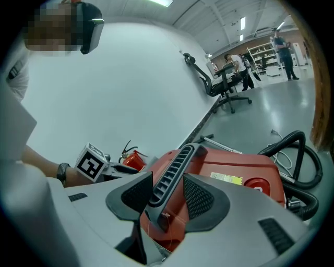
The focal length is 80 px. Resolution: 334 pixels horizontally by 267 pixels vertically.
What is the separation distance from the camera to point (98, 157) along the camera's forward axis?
0.481 feet

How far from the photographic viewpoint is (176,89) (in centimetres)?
89.4

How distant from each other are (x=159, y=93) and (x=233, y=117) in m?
0.998

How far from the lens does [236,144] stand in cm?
54.9

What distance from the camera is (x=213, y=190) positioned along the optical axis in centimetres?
5.6

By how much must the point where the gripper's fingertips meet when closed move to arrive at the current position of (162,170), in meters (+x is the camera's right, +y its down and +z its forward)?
(-0.007, 0.031, 0.066)

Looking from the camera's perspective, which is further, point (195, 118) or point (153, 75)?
point (195, 118)

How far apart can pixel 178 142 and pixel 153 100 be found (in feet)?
1.709

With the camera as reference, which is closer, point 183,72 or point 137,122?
point 137,122

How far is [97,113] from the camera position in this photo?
0.453m

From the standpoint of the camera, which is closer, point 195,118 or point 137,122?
point 137,122

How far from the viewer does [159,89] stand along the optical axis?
2.513 ft

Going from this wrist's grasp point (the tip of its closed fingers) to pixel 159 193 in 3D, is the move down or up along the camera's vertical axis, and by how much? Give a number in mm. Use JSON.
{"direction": "down", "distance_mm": 31}

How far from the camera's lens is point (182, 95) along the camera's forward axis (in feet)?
3.128

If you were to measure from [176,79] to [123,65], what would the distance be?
64.7cm

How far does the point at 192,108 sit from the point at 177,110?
11.43 inches

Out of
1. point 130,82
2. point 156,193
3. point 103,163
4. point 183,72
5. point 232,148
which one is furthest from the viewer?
point 183,72

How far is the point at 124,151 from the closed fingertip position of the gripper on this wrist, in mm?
473

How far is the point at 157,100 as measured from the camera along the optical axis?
2.447 ft

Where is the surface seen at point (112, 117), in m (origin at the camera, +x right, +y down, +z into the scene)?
(-0.422, -0.126, 0.516)

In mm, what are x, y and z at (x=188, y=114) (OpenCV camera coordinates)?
(268, -258, 988)

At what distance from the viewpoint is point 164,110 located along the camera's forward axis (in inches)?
30.84

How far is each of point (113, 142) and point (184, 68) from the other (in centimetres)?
140.0

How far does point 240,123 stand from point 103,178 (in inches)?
45.55

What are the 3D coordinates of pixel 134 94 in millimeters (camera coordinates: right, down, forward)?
(-297, -347, 615)

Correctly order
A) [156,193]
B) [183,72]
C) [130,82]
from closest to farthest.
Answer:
[156,193] → [130,82] → [183,72]

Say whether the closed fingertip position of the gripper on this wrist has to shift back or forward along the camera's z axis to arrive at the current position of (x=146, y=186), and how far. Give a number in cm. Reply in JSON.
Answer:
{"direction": "back", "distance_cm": 2.0}
